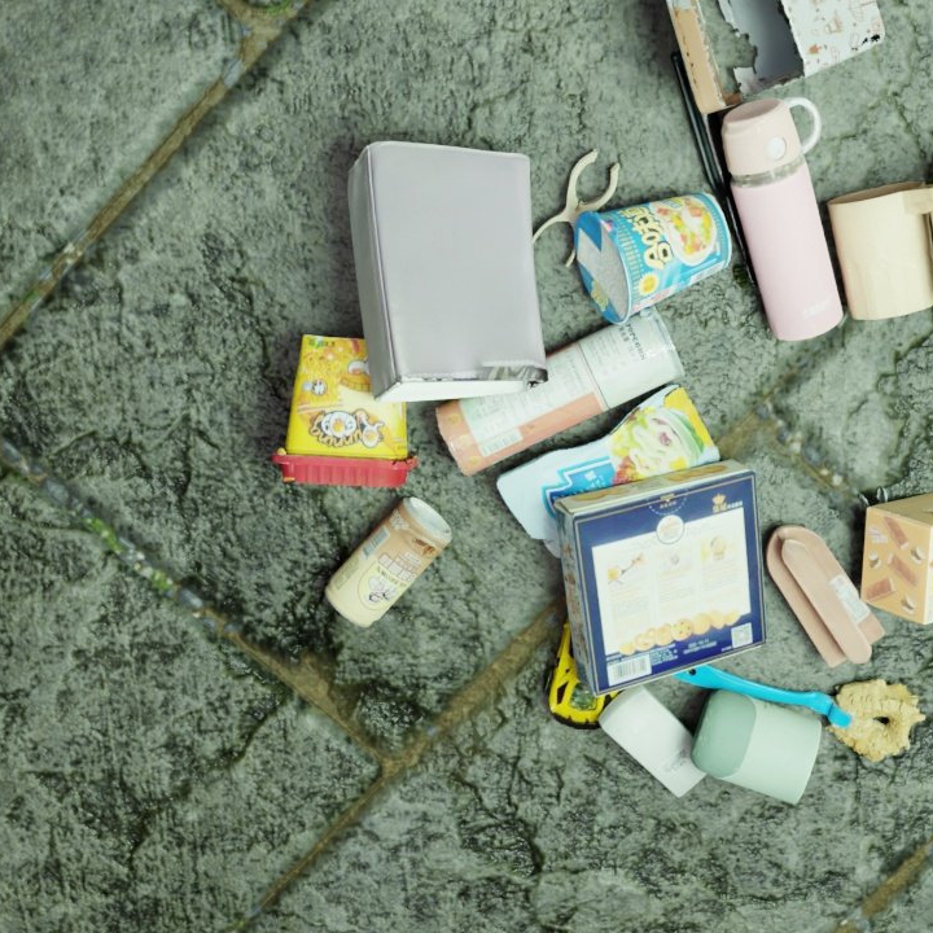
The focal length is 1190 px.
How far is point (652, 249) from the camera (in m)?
0.963
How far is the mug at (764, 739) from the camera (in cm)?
113.3
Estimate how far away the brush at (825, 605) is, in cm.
111.6
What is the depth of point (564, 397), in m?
1.014
